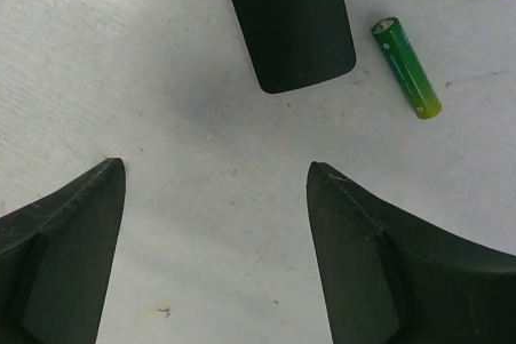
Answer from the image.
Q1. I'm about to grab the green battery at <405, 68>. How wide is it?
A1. 1.0 cm.

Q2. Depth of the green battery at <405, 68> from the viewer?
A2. 16.7 cm.

